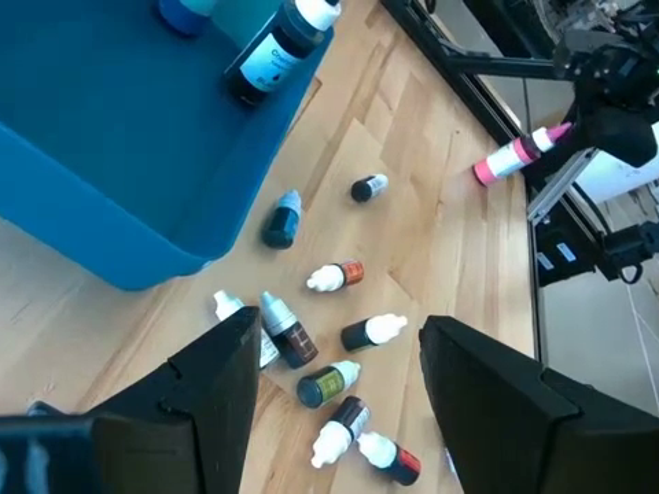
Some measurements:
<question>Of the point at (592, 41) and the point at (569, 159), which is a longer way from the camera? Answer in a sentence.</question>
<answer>Between the point at (592, 41) and the point at (569, 159), the object deeper in the scene is the point at (569, 159).</answer>
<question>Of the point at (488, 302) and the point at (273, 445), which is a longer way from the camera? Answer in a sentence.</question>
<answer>Between the point at (488, 302) and the point at (273, 445), the object deeper in the scene is the point at (488, 302).</answer>
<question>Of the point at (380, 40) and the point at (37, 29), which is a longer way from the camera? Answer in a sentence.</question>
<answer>Between the point at (380, 40) and the point at (37, 29), the object deeper in the scene is the point at (380, 40).</answer>
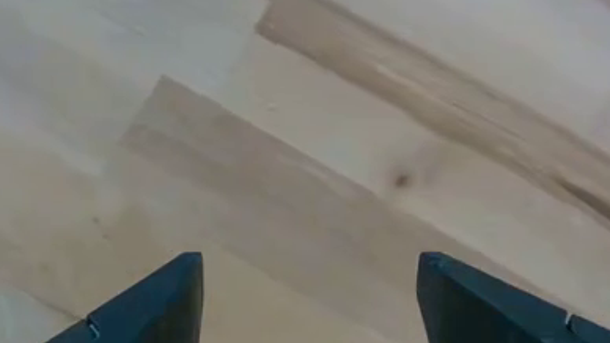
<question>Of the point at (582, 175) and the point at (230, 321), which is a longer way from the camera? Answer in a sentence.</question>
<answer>Between the point at (582, 175) and the point at (230, 321), the object deeper in the scene is the point at (582, 175).</answer>
